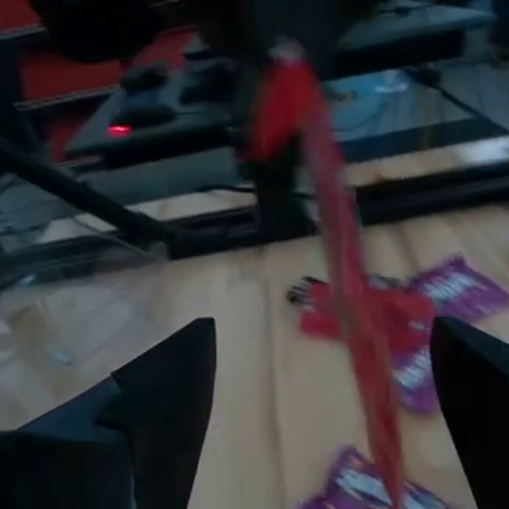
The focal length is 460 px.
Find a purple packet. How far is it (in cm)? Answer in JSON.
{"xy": [468, 297], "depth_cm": 40.7}
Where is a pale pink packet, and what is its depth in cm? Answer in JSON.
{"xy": [412, 365], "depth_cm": 35.4}
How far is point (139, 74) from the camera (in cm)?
118.1
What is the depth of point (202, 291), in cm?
49.5
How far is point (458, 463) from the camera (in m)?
0.289
